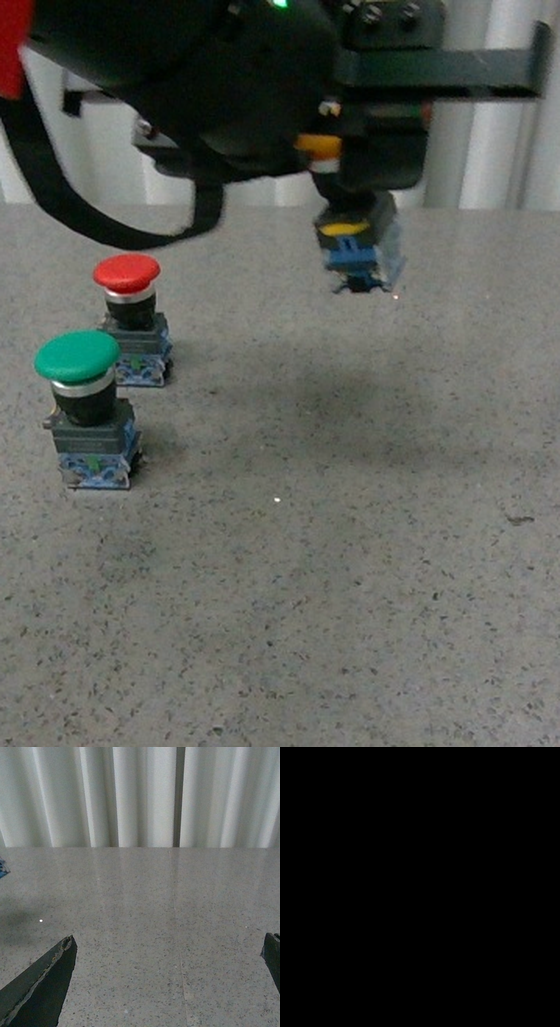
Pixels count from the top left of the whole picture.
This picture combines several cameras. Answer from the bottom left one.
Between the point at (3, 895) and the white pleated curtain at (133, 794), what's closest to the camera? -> The point at (3, 895).
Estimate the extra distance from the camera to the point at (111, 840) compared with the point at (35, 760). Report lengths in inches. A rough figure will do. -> 6in.
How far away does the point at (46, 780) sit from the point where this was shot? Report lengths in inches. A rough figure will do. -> 24in.
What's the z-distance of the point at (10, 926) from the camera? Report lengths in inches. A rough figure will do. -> 14in.
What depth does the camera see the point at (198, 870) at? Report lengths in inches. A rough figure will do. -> 21in.
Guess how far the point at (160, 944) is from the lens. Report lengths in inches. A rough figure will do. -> 13in.
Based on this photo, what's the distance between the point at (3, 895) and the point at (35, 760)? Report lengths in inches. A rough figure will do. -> 14in.
